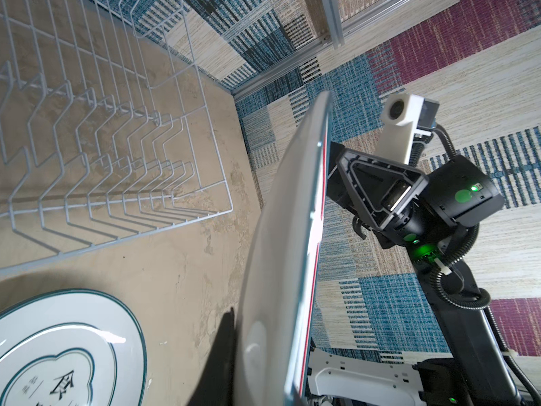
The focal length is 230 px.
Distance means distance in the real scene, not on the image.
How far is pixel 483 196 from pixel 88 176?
51.3 centimetres

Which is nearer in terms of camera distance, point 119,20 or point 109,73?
point 109,73

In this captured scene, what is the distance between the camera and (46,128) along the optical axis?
10.78 inches

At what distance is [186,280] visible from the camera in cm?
43.5

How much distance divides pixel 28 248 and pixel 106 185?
12.3 cm

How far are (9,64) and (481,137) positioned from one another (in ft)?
3.003

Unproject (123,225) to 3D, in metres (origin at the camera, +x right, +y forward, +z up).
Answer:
(-0.235, 0.344, -0.033)

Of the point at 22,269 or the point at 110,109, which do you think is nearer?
the point at 22,269

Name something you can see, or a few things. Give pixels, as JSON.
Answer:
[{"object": "plate", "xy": [287, 246]}]

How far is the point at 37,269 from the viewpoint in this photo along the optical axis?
240mm

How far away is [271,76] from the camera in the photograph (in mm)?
780

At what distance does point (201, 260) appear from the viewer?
0.483 meters

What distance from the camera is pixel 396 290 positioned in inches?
28.05

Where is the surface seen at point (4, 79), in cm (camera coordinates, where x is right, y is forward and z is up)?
(-32.5, 24.4, 14.2)

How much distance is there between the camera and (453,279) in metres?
0.319

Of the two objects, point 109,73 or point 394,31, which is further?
point 394,31

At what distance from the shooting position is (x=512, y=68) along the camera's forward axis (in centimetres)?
57.8

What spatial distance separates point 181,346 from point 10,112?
40.4cm
